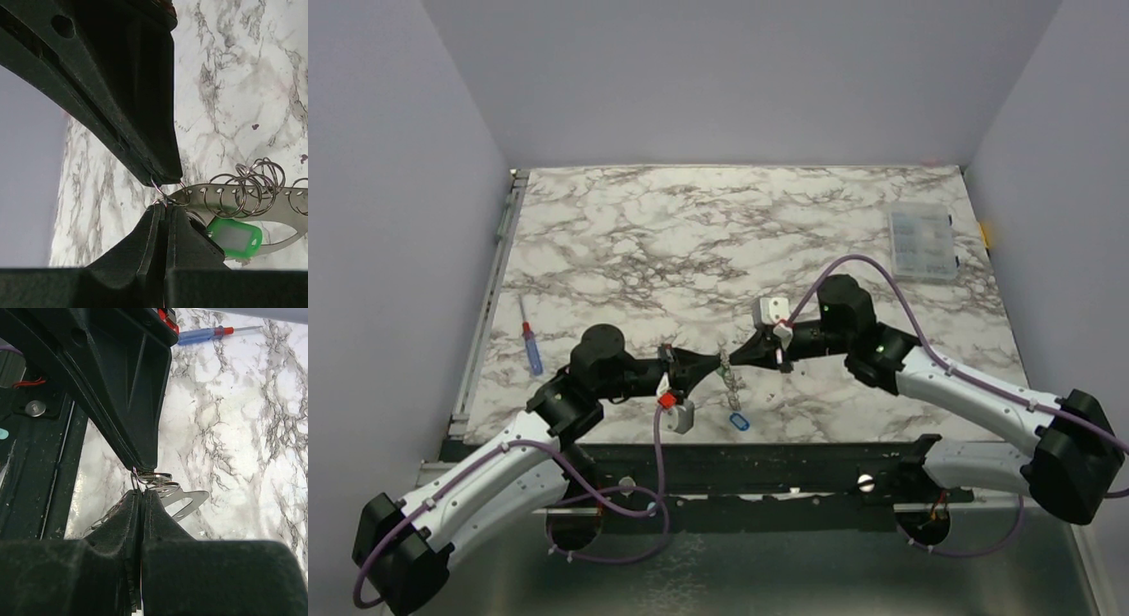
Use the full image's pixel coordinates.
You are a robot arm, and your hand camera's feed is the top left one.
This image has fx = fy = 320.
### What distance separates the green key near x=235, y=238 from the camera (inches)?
Around 7in

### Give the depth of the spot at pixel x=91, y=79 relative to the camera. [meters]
Around 0.14m

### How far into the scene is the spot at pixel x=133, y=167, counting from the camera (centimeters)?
Around 15cm

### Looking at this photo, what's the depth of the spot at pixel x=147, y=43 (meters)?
Around 0.17m

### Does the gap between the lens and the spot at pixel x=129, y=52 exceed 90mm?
Yes

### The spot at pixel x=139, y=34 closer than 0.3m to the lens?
Yes

